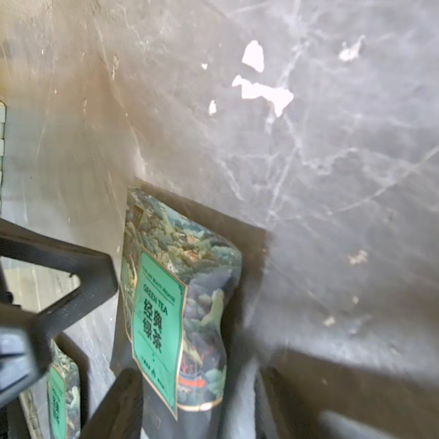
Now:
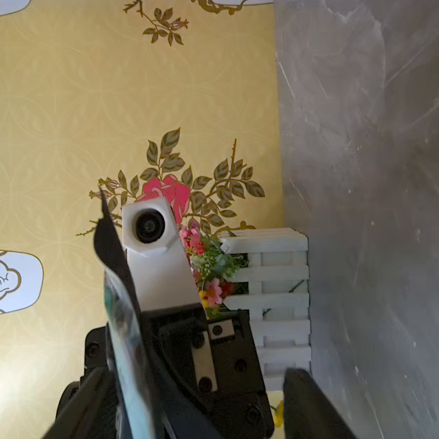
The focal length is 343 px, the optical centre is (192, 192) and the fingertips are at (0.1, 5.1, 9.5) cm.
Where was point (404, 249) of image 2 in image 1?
[74, 121]
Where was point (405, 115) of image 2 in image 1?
out of view
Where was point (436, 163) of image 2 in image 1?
[107, 23]
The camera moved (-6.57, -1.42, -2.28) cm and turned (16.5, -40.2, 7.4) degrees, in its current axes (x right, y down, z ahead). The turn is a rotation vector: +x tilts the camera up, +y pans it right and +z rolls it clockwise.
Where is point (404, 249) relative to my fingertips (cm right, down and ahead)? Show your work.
Same point in image 1: (74, 121)
Lens distortion: small
With the camera's turn undone = (74, 121) rotated by (-16.5, 40.2, -7.4) degrees = (325, 224)
Parallax in x = 325 - 404 = -79 px
Pixels from centre = 325 - 192 = 133 px
Depth = (focal length * move right - pixels from centre * move ahead) / parallax = (343 * (-6.57) - 133 * (-2.28)) / (-79) = (-2253.51 - (-303.24)) / (-79) = -1950.27 / (-79) = 24.7 cm
Right of the camera ~ 15.3 cm
Down from the camera ~ 3.8 cm
Offset = (right, down, depth) - fingertips = (15.3, 3.8, 24.7) - (0.1, 5.1, 9.5) = (15.2, -1.3, 15.2) cm
Would the fingertips close on that exact spot? no
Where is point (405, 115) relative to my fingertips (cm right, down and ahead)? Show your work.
Same point in image 1: out of view, so can't triangulate
Depth ~ 23.7 cm
Right of the camera ~ 14.7 cm
Down from the camera ~ -4.9 cm
Offset = (right, down, depth) - fingertips = (14.7, -4.9, 23.7) - (0.1, 5.1, 9.5) = (14.6, -10.0, 14.2) cm
Would the fingertips close on that exact spot? no
